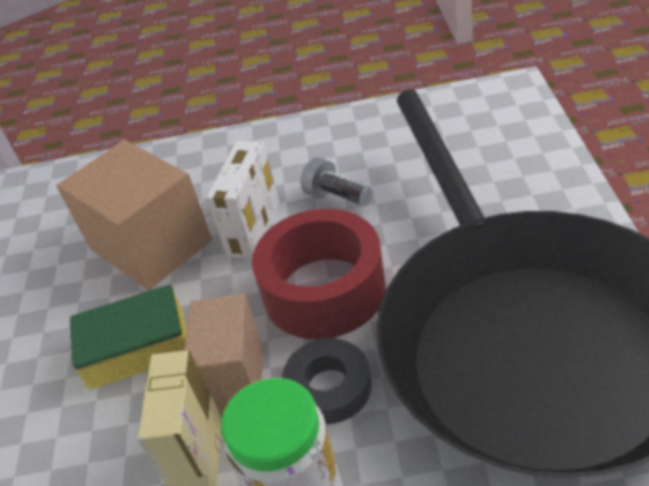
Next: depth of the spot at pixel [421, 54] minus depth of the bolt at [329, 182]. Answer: around 78.4in
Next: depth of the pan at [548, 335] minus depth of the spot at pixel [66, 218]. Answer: around -8.0in
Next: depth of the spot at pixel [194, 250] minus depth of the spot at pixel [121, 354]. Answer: around 4.4in
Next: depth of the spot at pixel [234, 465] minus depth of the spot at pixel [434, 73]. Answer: around -85.0in
